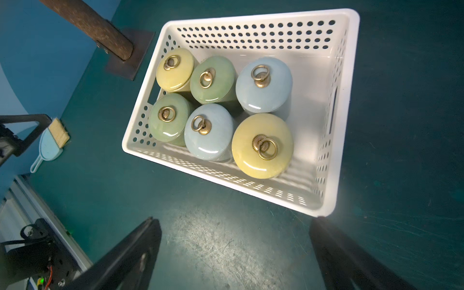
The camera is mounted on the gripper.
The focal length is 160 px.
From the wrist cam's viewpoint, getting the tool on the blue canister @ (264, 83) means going up.
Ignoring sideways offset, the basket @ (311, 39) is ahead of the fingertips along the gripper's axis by 0.251 meters.
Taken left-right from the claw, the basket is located 0.132 meters to the right.
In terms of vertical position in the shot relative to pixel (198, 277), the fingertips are further up.
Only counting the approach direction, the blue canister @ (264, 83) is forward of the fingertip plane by 0.168 meters.
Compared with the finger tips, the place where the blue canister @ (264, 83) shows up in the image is higher.
